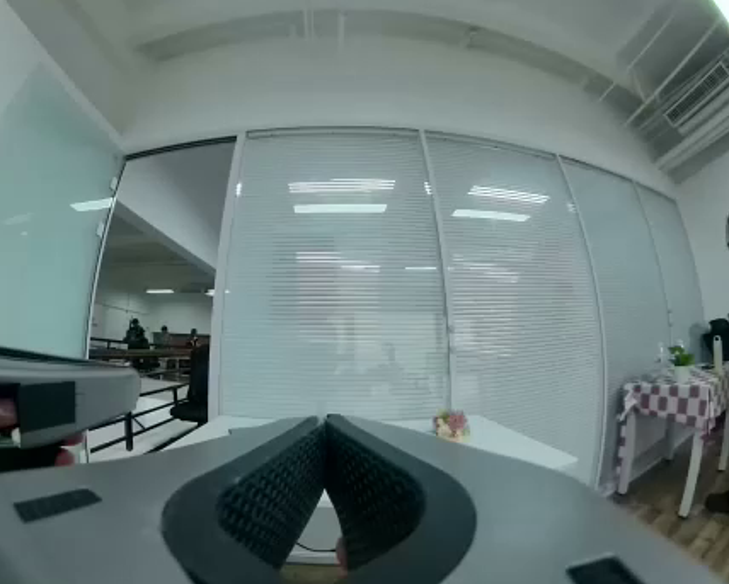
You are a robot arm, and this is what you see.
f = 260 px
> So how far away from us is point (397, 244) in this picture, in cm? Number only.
128
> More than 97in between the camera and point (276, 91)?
no
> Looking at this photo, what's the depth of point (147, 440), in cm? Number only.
175
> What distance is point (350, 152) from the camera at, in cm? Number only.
137
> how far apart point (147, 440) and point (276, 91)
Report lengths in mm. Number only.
3254
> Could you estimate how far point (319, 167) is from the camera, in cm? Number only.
133
